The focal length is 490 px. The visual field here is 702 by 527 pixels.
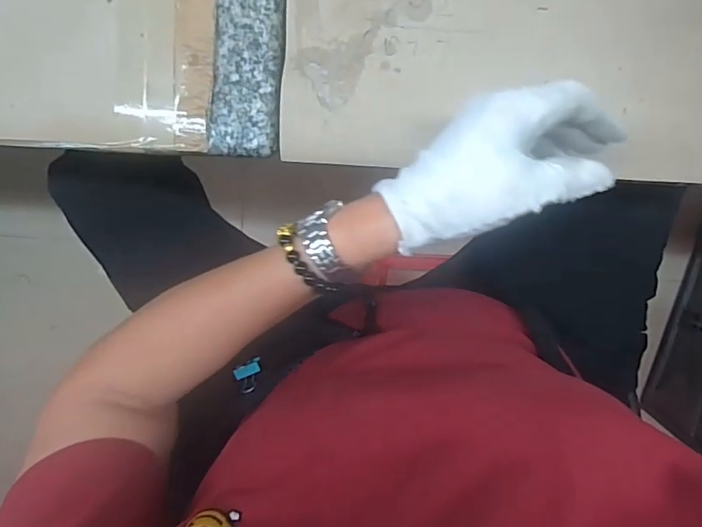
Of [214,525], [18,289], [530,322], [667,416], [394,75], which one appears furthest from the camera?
[18,289]

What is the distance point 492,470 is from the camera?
22.6cm

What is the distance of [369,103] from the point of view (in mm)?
356

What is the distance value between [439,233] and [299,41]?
0.196m

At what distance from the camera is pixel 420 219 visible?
0.864 feet

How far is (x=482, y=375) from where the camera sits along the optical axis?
0.291m

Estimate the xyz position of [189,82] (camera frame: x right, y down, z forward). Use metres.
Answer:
(-0.116, -0.132, 0.367)

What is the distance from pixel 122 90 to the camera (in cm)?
36.9

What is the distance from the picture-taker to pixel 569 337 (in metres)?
0.453

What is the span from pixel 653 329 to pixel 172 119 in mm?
1058

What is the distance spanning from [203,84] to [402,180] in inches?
7.20

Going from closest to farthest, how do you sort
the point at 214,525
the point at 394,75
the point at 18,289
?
the point at 214,525 → the point at 394,75 → the point at 18,289

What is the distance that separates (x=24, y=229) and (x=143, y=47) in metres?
1.116

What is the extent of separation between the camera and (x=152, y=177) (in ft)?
2.112

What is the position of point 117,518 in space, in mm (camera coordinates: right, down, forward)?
(-111, 122, 245)

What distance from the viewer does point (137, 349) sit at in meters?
0.310

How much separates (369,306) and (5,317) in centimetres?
131.4

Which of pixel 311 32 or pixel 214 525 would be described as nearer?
pixel 214 525

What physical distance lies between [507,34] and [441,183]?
0.520 feet

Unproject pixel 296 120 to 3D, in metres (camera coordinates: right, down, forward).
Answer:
(-0.039, -0.105, 0.362)

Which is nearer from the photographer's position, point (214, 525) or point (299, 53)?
point (214, 525)

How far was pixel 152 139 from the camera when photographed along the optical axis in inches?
14.73

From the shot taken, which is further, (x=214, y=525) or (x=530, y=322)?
(x=530, y=322)
